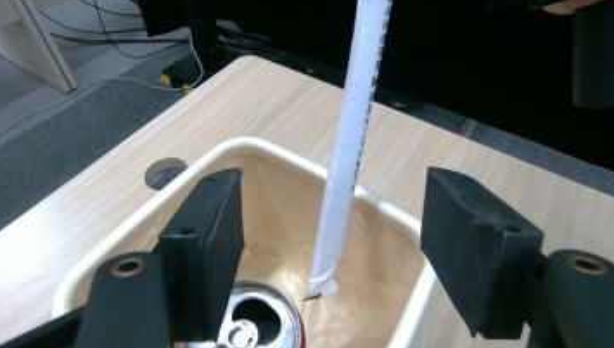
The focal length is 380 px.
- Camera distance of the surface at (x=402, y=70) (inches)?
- Approximately 43.4 in
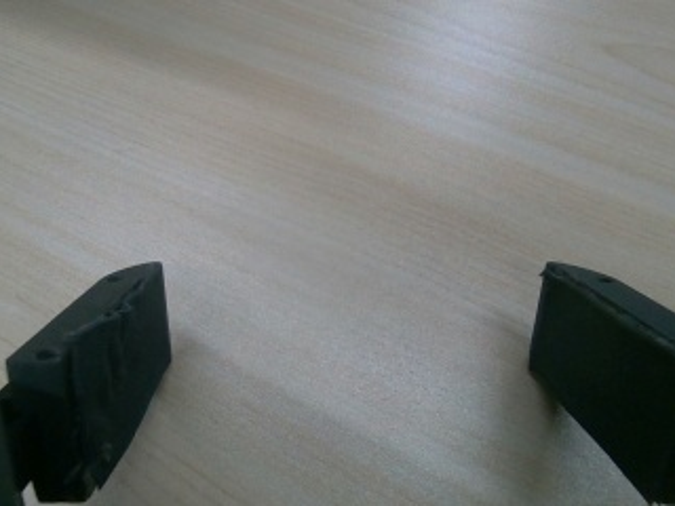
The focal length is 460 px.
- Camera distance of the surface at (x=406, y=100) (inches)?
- Approximately 5.8 in
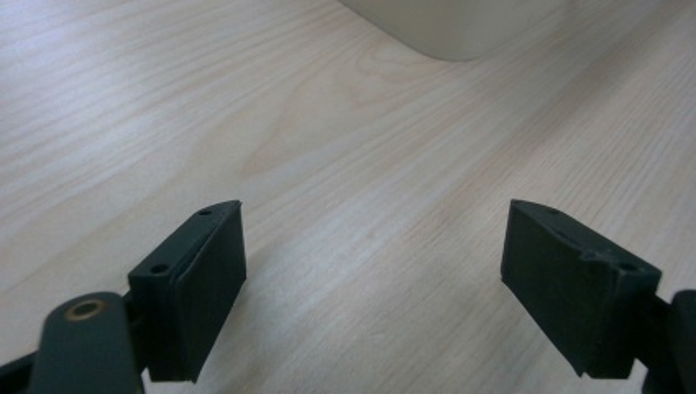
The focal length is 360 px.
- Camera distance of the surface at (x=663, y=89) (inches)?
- Approximately 7.1 in
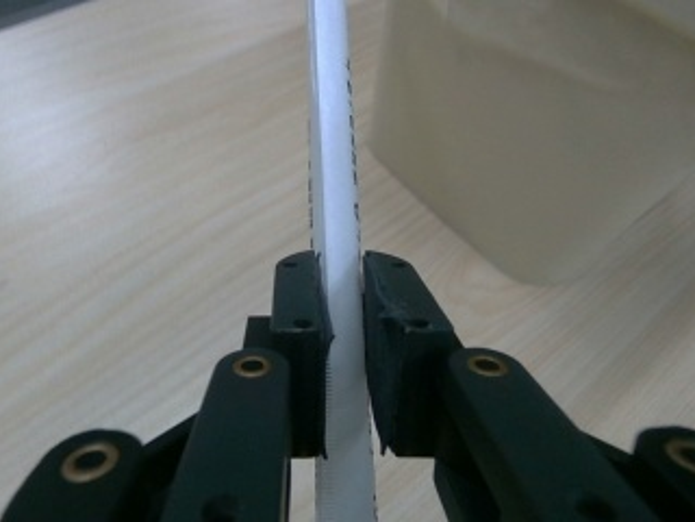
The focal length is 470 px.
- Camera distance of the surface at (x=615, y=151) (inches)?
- Approximately 6.7 in
